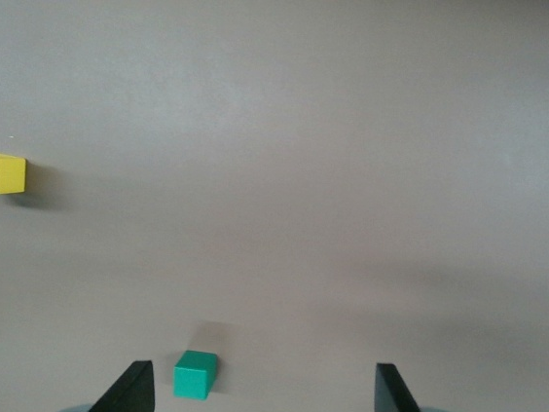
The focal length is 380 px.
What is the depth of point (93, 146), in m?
0.534
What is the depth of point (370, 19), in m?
0.480
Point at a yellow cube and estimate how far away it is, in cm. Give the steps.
Pixel: (11, 174)
Opposite edges: (2, 154), (2, 193)
Size in the image = 193 − 154 = 39 px
Actual size ≈ 5.4 cm
Depth = focal length × actual size / size in the image = 380 × 5.4 / 39 = 52.6 cm
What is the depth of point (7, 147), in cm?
54.3
